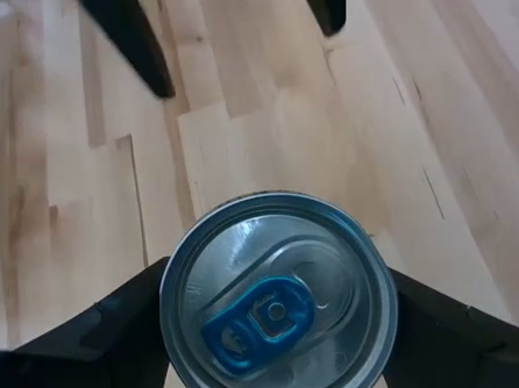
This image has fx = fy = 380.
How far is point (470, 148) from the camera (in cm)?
25.1
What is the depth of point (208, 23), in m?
0.346
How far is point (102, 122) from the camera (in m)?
0.344
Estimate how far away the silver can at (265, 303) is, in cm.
8.1
